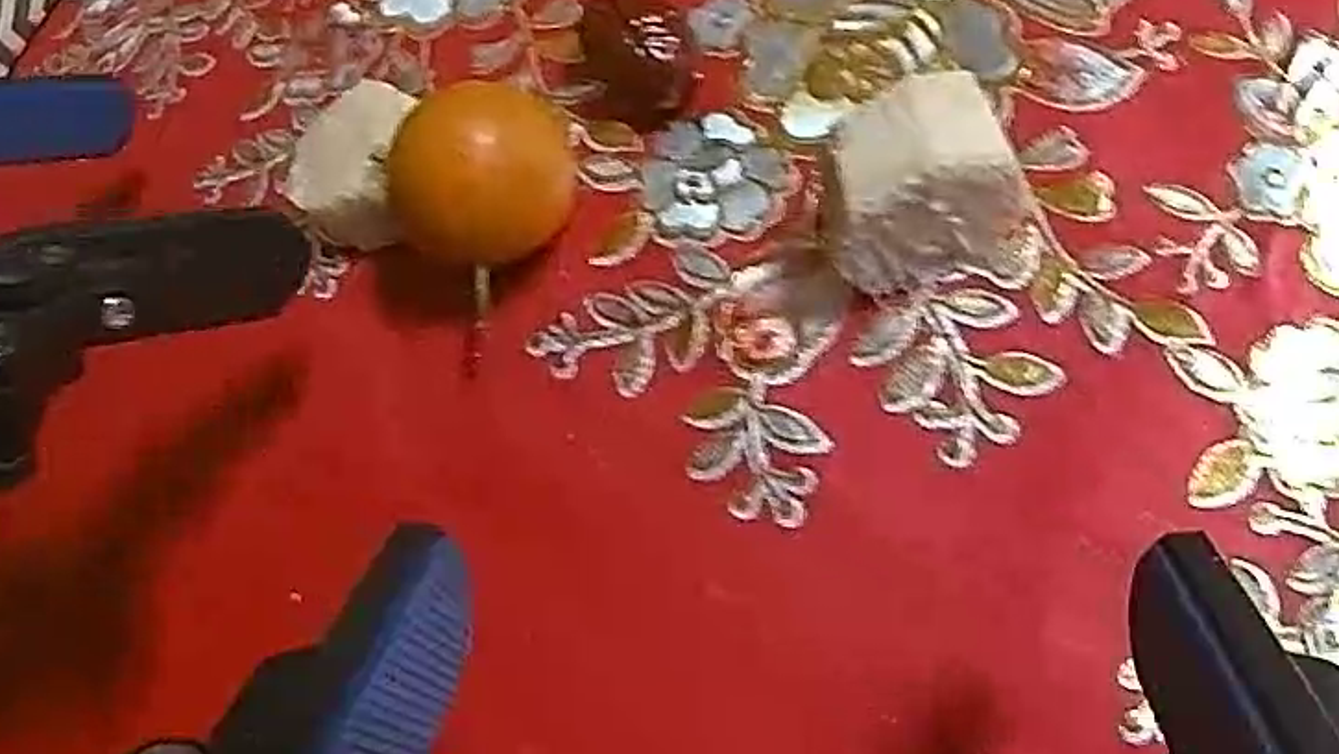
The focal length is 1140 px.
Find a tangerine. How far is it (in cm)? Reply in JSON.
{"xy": [481, 176], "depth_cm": 18.3}
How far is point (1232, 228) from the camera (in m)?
0.176
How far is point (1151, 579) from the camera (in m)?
0.112
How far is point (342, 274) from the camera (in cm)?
21.6
